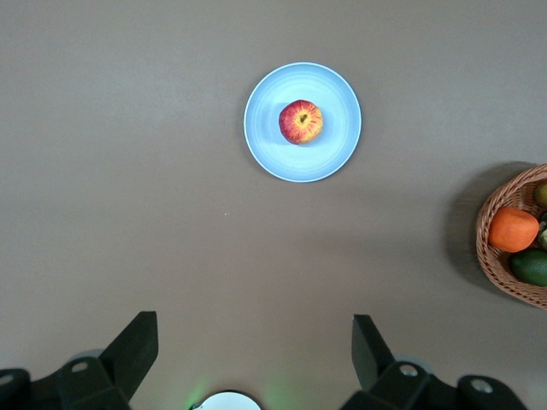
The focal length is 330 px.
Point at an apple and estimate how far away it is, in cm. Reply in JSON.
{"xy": [301, 119], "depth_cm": 51.3}
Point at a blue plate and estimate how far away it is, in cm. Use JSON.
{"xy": [310, 81], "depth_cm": 56.0}
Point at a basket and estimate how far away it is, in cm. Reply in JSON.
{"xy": [515, 194], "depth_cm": 58.3}
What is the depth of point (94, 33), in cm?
56.3
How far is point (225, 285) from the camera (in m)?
0.66
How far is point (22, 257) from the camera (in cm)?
65.2
